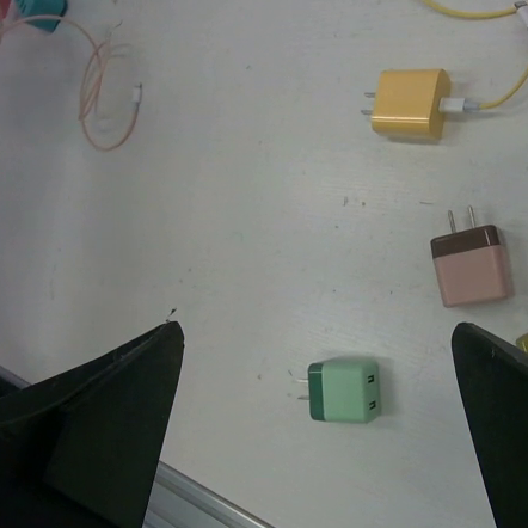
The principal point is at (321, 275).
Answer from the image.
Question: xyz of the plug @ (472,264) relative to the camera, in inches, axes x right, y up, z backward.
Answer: (3.5, 0.2, -11.0)

